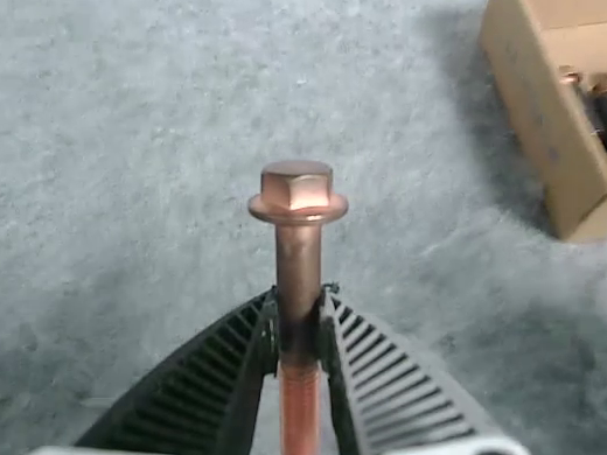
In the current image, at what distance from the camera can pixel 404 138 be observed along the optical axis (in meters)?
0.302

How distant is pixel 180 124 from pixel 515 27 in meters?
0.196

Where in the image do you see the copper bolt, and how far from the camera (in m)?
(299, 239), 0.116 m

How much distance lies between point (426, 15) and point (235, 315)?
0.989ft

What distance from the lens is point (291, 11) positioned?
1.176 ft

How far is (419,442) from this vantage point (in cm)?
8.0

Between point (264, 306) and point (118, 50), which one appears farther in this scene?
point (118, 50)

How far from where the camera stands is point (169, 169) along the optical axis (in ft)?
0.959

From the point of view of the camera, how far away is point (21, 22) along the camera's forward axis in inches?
13.99

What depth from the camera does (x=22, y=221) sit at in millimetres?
276

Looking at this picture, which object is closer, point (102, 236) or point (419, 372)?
point (419, 372)

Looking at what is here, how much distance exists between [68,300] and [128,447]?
19.2 centimetres

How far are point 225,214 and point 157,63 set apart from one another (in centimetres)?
12.3

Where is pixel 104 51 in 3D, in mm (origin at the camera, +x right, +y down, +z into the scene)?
(-127, -112, 340)

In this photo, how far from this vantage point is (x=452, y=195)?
0.282 metres

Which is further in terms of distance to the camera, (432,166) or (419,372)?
(432,166)

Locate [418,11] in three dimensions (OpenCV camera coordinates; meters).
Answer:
(0.078, -0.147, 0.356)

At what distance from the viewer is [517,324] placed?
0.808ft
